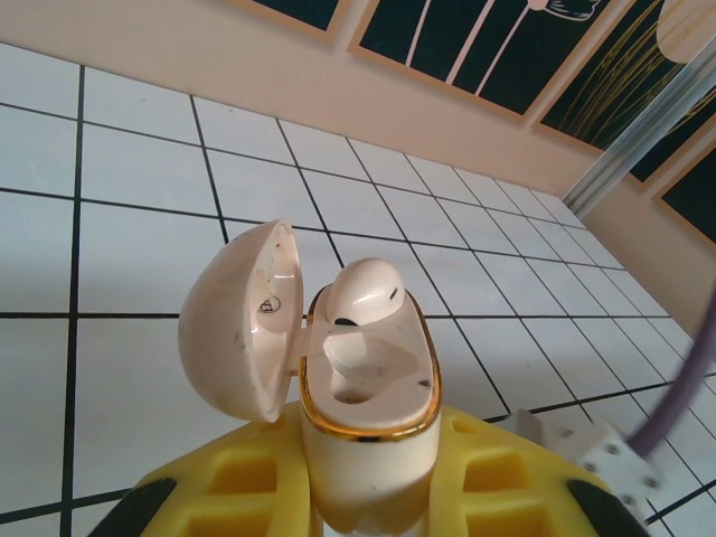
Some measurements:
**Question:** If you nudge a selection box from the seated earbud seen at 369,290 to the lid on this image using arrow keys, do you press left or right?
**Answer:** Left

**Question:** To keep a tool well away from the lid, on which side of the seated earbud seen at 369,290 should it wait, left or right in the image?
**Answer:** Right

